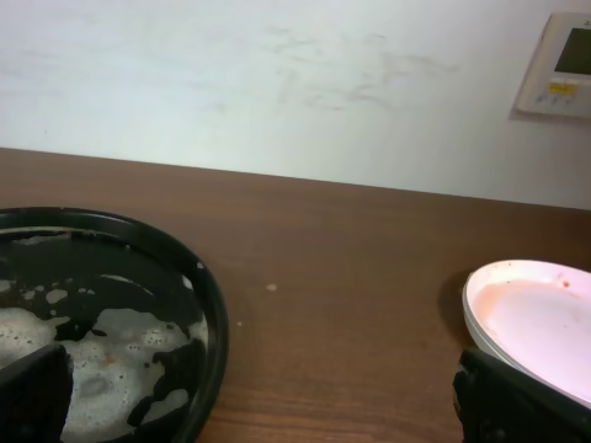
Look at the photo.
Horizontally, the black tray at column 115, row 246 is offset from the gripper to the left.
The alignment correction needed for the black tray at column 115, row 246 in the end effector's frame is 6.1 inches left and 5.0 inches down.
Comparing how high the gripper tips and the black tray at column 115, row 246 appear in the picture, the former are lower.
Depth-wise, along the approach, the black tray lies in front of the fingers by 11.6 inches.
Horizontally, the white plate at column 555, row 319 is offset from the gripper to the right.
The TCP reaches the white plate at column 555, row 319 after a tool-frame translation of 10.9 inches right, 6.7 inches down and 9.2 inches forward.
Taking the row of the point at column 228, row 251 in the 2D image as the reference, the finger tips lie below it.
